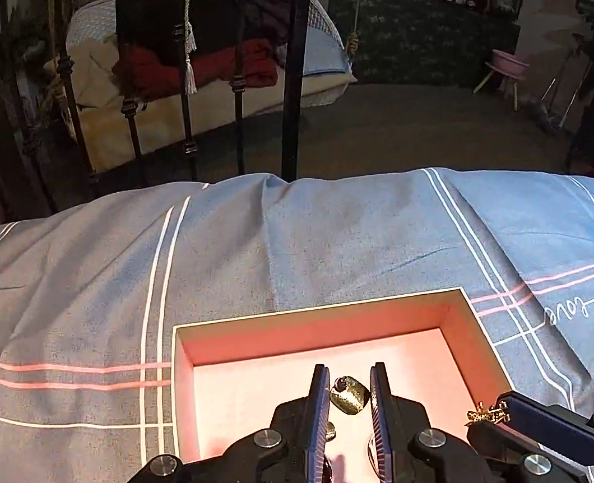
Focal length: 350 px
Can you tell if the spot at (439, 130) is more than 270 centimetres away from the camera?
no
Can you tell if the spot at (258, 69) is more than 200 centimetres away from the camera?
no
Can you tell if the spot at (430, 460) is more than 2.6 centimetres away from the camera?
yes
Can you tell if the spot at (497, 178) is more than 58 centimetres away from the camera?
no
Can you tell if the spot at (162, 242) is more than 39 centimetres away from the camera?
no
Can you tell if the spot at (348, 269) is more than 70 centimetres away from the camera?
no
